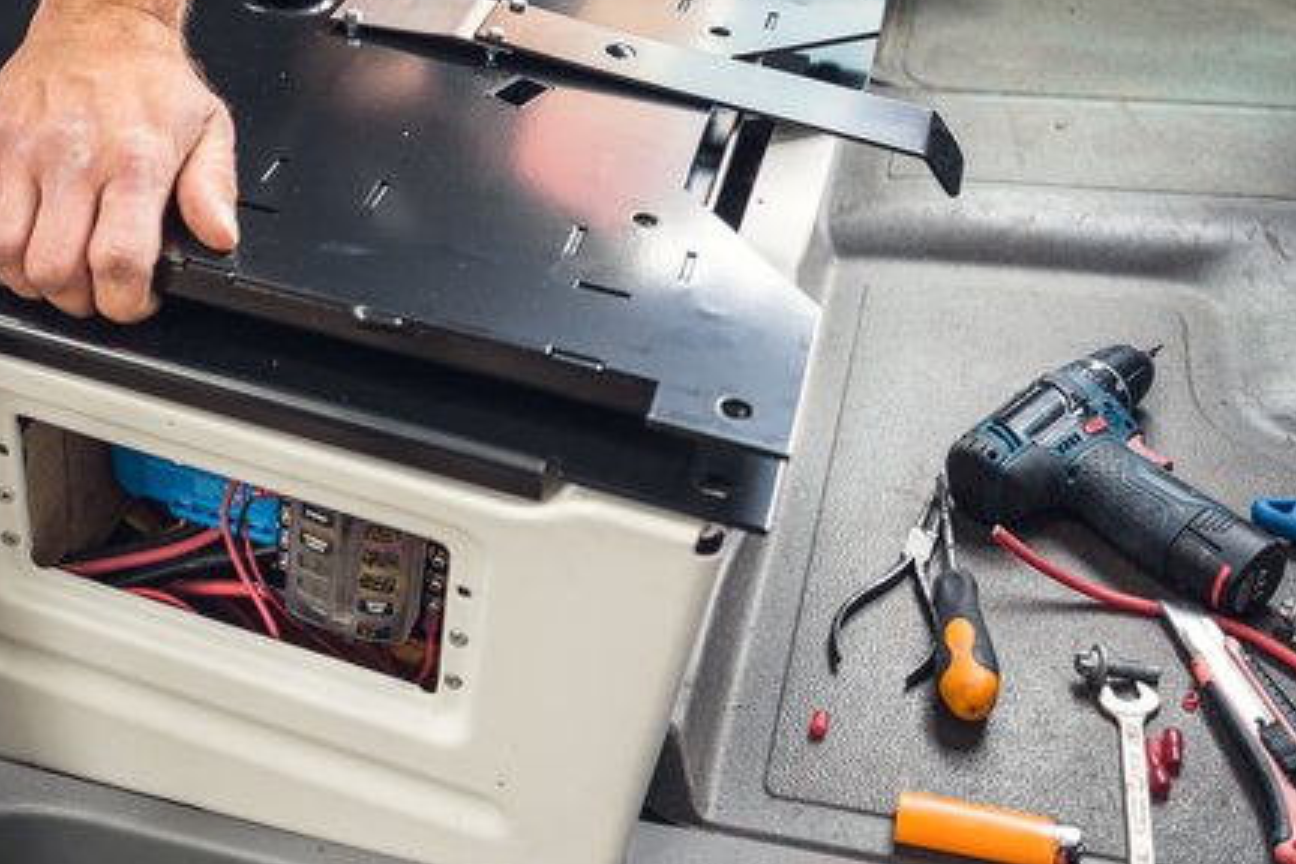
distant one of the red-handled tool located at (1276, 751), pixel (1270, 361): pixel (1270, 361)
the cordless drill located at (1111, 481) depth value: 1144 mm
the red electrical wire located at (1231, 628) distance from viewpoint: 1091 mm
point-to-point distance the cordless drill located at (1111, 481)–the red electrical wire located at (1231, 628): 92 mm
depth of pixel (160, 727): 947 mm
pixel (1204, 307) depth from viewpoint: 1350 mm
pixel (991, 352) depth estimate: 1303 mm
